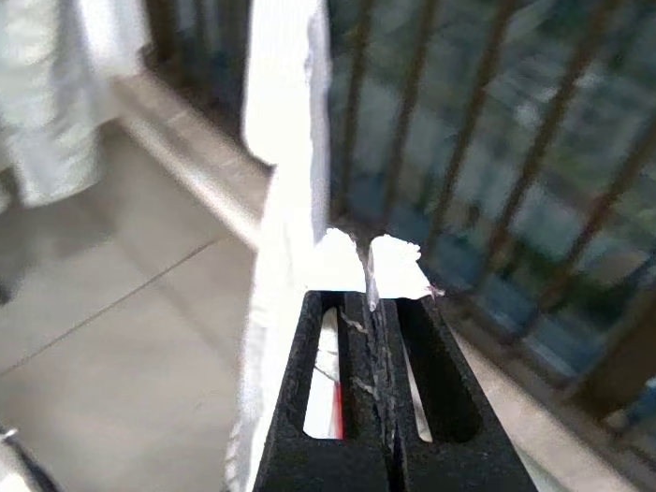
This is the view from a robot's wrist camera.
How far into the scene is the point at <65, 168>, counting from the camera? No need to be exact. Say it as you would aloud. One hundred thirty centimetres.
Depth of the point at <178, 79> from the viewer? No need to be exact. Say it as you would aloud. One hundred seventy-one centimetres.
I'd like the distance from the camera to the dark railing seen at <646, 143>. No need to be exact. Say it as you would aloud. Seventy-seven centimetres.
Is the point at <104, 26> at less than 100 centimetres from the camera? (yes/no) No.
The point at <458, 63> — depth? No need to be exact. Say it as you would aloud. Ninety-seven centimetres.
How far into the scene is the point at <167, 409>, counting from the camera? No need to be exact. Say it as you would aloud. One hundred forty-three centimetres.
